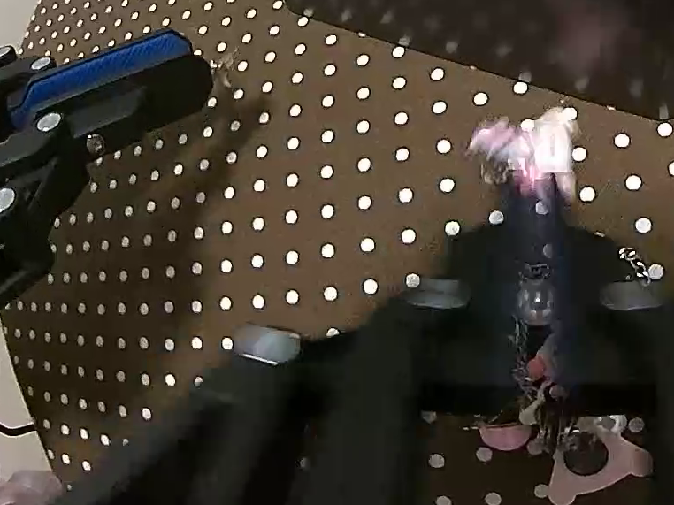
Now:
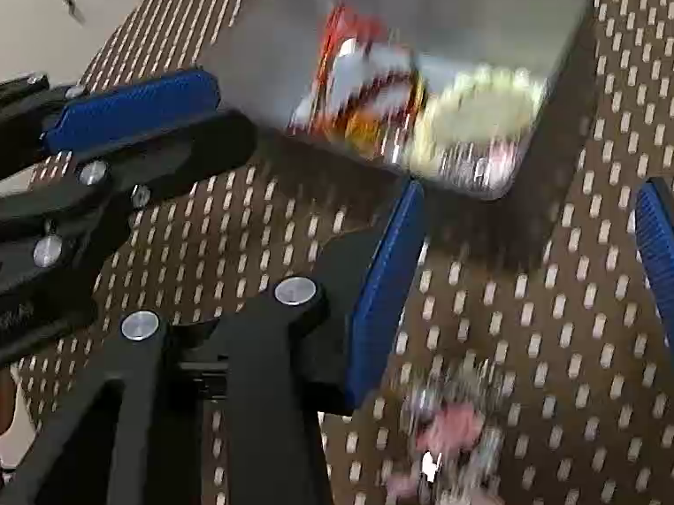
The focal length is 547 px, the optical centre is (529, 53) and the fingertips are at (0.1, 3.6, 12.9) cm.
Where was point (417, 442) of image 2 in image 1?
[528, 368]
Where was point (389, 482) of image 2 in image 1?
[484, 430]
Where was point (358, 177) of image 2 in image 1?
out of view
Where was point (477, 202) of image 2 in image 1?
out of view
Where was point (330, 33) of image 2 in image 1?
out of view
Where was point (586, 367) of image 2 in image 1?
out of view
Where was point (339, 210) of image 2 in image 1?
[400, 35]
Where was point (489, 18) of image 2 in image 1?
out of view
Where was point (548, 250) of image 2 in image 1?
out of view
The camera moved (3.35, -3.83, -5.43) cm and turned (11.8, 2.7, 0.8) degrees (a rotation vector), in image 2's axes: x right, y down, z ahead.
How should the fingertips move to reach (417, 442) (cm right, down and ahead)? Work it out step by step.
Match in image 1: (528, 368)
Lens distortion: too large to triangulate
Estimated depth ~ 14.9 cm
Right of the camera ~ -3.8 cm
Down from the camera ~ 13.3 cm
From the fingertips = (right, down, depth) - fingertips = (-3.8, 13.3, 14.9) - (0.1, 3.6, 12.9) = (-3.9, 9.7, 2.0) cm
Between the fingers? no
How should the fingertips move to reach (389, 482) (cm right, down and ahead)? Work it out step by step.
Match in image 1: (484, 430)
Lens distortion: too large to triangulate
Estimated depth ~ 13.5 cm
Right of the camera ~ -4.6 cm
Down from the camera ~ 14.3 cm
From the fingertips = (right, down, depth) - fingertips = (-4.6, 14.3, 13.5) - (0.1, 3.6, 12.9) = (-4.7, 10.7, 0.6) cm
Between the fingers? no
